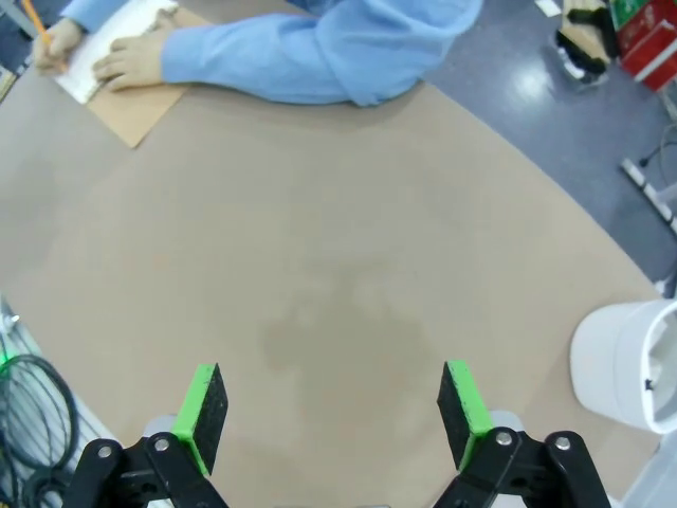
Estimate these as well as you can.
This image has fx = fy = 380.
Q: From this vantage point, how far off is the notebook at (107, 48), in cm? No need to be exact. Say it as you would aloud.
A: forty-five centimetres
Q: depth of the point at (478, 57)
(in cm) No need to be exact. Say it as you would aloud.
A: one hundred forty centimetres
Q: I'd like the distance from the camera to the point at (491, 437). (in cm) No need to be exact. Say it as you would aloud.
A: nine centimetres
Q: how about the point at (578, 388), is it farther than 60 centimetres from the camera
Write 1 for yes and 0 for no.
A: 0
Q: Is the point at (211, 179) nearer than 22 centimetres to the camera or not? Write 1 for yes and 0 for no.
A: 0
